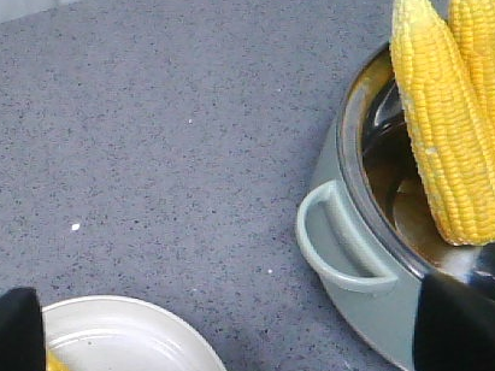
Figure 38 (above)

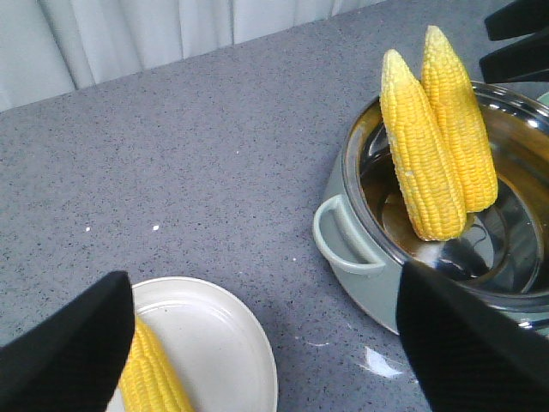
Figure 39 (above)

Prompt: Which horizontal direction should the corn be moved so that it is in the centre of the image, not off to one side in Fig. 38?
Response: Left.

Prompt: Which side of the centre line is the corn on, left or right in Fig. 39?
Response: Right.

